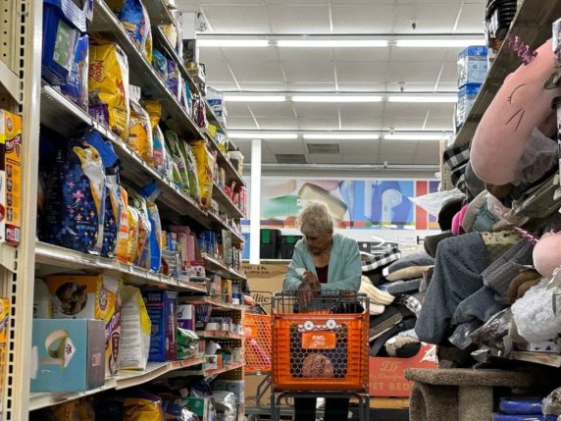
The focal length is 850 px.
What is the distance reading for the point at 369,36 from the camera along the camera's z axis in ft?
31.9

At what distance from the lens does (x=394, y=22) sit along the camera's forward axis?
928 cm

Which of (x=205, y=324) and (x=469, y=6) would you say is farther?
(x=469, y=6)

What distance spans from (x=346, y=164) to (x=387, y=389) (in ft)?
31.0

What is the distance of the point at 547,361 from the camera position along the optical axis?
2.51 m

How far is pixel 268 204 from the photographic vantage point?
16.7 m

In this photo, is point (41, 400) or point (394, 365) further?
point (394, 365)

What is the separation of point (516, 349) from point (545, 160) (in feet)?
2.19

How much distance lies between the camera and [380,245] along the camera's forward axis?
13.0m

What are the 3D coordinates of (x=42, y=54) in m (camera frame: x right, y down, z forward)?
(-0.66, -0.44, 2.36)

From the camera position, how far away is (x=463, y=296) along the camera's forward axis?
3396 millimetres

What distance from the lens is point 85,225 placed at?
258 centimetres

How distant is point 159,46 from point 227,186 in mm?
2730

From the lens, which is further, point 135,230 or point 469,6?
point 469,6

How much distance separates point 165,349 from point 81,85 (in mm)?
1659

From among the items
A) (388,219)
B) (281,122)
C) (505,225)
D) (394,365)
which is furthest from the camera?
(388,219)

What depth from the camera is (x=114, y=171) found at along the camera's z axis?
2.87 m

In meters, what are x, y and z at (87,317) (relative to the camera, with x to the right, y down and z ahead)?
(-0.64, 0.35, 2.80)

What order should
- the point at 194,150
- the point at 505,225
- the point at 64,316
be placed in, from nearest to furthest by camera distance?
the point at 64,316 < the point at 505,225 < the point at 194,150

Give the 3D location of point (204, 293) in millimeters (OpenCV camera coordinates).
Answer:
(-485, 532, 5424)

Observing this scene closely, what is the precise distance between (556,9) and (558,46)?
22.4 inches

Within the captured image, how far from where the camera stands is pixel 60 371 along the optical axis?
2.36m

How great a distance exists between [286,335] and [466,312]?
5.39 ft
